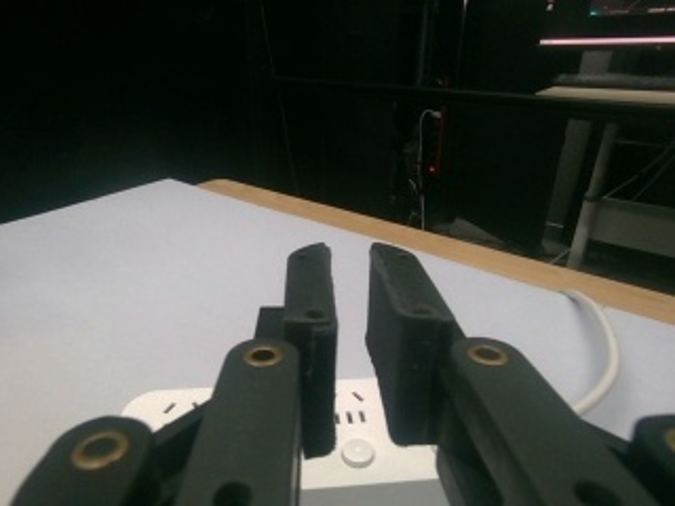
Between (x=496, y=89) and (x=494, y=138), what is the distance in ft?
0.67

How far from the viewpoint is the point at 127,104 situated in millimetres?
1026

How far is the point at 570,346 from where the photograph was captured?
346 millimetres

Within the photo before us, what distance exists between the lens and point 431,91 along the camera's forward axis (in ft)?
3.75

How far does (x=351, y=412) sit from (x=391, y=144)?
1571 mm

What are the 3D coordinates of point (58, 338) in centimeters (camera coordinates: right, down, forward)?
(-21.0, 6.4, 32.6)

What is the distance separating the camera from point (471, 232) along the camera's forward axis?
2.27m

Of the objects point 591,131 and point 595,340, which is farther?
point 591,131

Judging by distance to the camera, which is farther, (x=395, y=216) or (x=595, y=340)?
(x=395, y=216)

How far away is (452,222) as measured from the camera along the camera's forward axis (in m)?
2.34

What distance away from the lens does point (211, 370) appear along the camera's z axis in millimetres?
305

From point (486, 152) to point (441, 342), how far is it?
7.233 feet

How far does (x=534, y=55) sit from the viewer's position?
74.33 inches

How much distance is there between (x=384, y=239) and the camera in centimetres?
53.8

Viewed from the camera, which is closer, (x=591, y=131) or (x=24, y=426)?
(x=24, y=426)

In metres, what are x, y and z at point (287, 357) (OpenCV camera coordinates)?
(-0.007, 0.016, 0.068)

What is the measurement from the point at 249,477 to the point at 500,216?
2.25 meters
